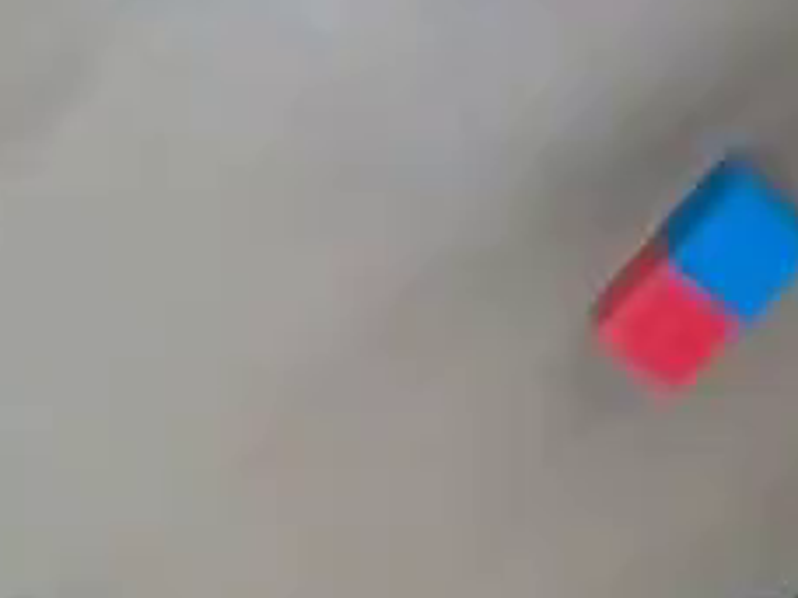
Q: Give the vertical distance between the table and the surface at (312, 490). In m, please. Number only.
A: 0.000
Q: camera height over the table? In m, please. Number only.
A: 0.458
